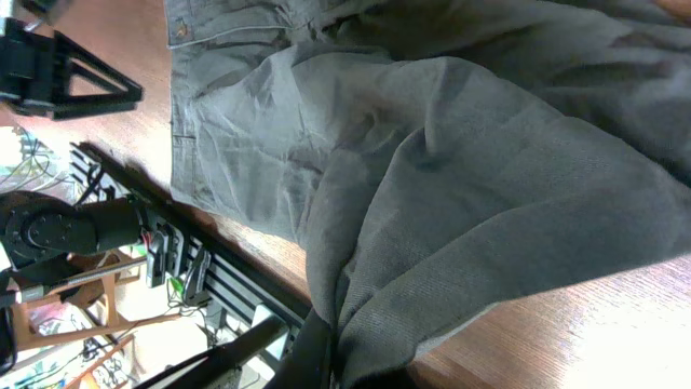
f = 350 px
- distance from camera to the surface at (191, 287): 16.1 inches
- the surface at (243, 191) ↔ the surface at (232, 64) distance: 5.1 inches
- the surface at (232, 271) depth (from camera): 15.3 inches
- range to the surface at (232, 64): 14.0 inches
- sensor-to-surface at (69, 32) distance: 20.5 inches
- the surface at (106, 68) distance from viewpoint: 12.8 inches
